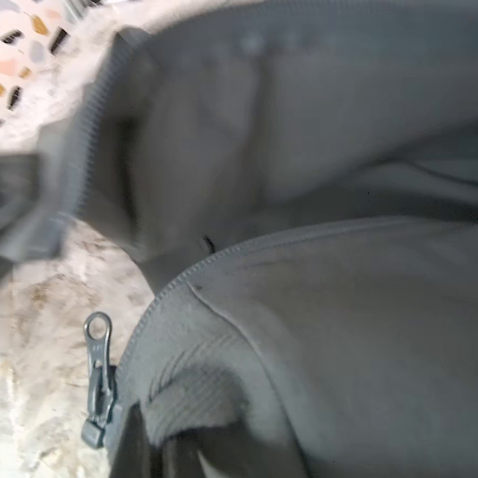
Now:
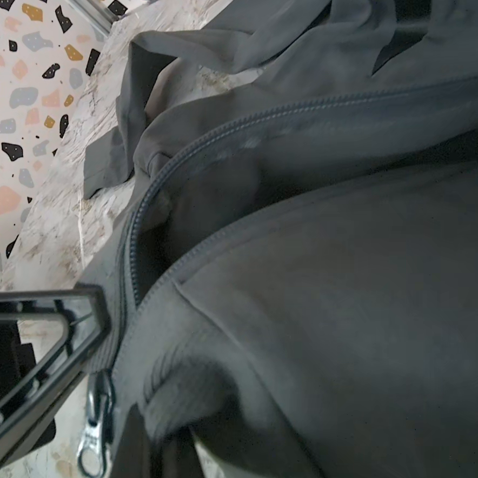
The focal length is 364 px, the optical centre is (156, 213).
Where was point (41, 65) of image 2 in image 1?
[1, 27]
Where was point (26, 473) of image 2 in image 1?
out of view
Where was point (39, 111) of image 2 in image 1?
out of view
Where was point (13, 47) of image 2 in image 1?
out of view
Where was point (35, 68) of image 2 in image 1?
out of view
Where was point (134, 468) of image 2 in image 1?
on the gripper
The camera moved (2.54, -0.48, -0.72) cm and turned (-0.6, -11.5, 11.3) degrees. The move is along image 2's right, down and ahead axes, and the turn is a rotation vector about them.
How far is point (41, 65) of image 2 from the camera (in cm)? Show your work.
In image 1: (1, 27)
Lens distortion: small, but non-square pixels can throw off triangulation
Estimated depth: about 72.0 cm
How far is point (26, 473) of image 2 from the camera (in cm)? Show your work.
In image 1: out of view, so can't triangulate
Estimated depth: about 38.7 cm
